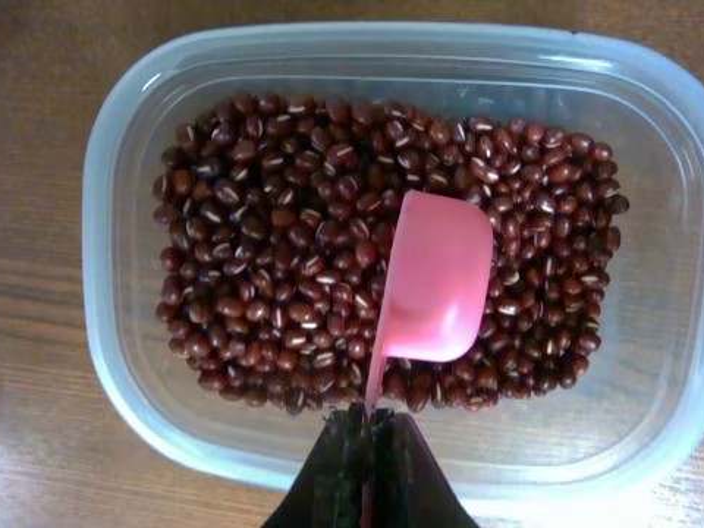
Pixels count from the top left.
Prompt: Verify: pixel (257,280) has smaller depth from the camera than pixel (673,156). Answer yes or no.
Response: Yes

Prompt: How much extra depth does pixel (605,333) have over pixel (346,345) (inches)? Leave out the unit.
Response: 1.3

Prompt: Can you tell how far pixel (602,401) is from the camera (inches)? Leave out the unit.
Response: 7.1

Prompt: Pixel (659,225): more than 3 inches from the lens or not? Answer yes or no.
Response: Yes

